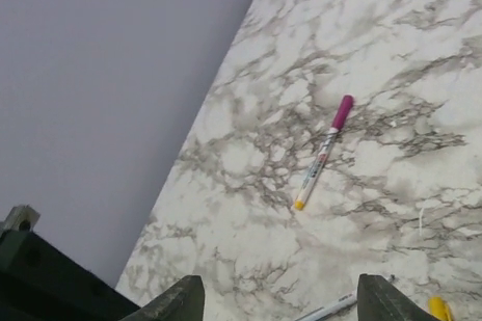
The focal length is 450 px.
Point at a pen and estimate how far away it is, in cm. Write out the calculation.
Pixel: (319, 162)
Opposite edges: (297, 207), (350, 96)
Apparent size = √((350 − 297)² + (207 − 96)²) = 123 px
Real size ≈ 14.0 cm
Distance = focal length × real size ÷ apparent size = 450 × 14.0 ÷ 123 = 51.2 cm
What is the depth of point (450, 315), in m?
0.333
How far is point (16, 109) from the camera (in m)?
0.664
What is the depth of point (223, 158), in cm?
67.6
